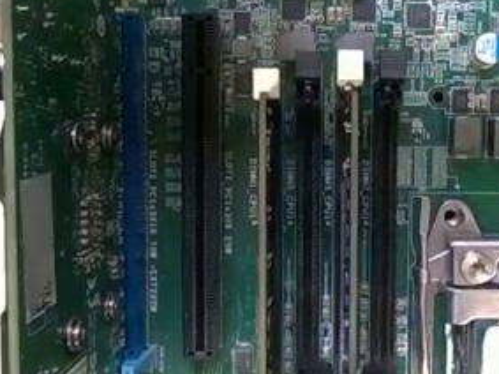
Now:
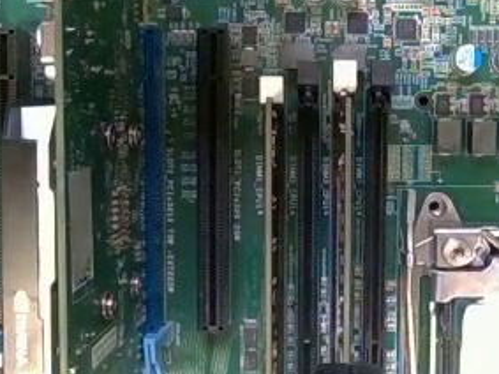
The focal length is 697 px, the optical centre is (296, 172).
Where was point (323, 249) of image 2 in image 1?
[325, 264]
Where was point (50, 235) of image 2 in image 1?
out of view
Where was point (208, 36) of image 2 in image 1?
[195, 22]
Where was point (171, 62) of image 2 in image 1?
[154, 53]
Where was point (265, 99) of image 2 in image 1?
[259, 95]
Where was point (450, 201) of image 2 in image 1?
[468, 210]
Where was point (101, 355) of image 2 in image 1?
out of view
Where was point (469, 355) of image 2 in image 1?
out of view
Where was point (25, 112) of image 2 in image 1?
out of view
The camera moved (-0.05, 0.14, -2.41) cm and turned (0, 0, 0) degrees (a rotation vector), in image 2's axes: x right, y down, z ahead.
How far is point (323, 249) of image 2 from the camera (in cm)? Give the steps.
Same point in image 1: (325, 264)
Lens distortion: small
Without the rotation = (325, 264) rotated by (0, 0, 0) degrees = (325, 264)
Shift in y = 264 - 249 = 15 px
Pixels from centre = 264 - 172 = 92 px
Depth = (focal length * move down - pixels from centre * move ahead) / shift = (697 * 0.14 - 92 * (-2.41)) / 15 = (97.58 - (-221.72)) / 15 = 319.3 / 15 = 21.3 cm
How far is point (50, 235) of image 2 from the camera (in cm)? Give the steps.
Same point in image 1: out of view, so can't triangulate
Estimated depth ≈ 14.4 cm
